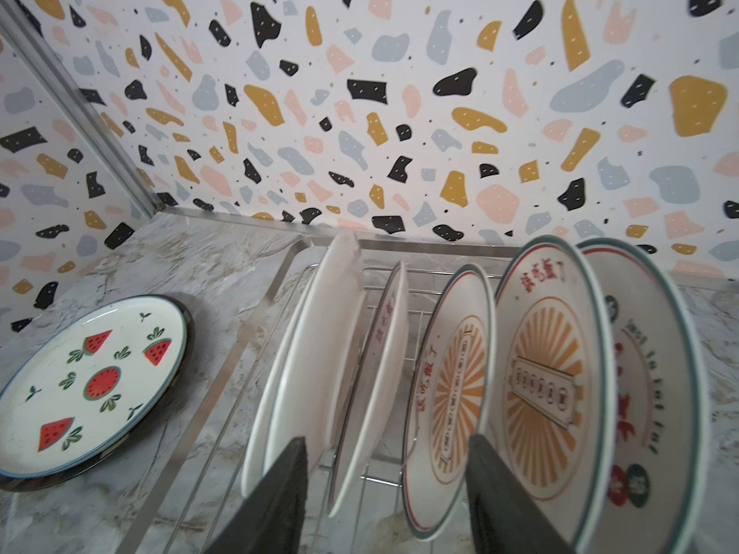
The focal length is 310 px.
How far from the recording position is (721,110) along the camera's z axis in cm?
27.9

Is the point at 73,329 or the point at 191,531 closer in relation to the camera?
the point at 191,531

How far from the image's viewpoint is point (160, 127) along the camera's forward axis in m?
0.552

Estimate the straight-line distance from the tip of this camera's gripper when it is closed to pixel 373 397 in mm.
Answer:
74

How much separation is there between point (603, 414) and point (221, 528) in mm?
324

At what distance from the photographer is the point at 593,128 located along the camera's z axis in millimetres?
328

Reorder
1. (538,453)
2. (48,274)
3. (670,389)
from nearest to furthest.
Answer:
1. (670,389)
2. (538,453)
3. (48,274)

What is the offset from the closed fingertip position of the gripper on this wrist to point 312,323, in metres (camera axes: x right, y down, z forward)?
(-0.036, -0.026, 0.080)

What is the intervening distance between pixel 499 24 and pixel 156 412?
532 mm

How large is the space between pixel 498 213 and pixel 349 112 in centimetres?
24.6

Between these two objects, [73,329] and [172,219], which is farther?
[172,219]

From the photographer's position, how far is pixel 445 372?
0.263m

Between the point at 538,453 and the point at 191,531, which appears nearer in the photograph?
the point at 538,453

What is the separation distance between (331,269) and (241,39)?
0.372 m

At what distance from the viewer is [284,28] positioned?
1.233 feet

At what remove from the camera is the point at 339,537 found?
26.8cm

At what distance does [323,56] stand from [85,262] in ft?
1.912

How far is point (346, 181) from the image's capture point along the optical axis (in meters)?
0.498

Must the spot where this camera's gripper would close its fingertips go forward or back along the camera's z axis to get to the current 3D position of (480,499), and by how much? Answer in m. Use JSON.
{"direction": "back", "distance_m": 0.017}

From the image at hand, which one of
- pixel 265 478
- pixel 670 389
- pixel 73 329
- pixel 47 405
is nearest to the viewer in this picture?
pixel 265 478

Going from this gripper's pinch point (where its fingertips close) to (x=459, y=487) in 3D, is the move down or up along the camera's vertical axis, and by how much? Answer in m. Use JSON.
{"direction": "down", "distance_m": 0.054}

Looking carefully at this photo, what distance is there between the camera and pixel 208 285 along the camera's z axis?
1.637ft

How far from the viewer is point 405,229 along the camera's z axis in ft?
1.708

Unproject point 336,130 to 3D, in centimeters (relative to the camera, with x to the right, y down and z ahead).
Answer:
(-4.6, -19.5, 44.3)

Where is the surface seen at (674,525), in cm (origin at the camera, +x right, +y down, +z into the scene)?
(11.5, 8.7, 11.0)

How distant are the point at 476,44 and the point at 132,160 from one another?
2.154 feet

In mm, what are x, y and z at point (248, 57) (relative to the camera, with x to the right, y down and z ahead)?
(-157, -270, 415)
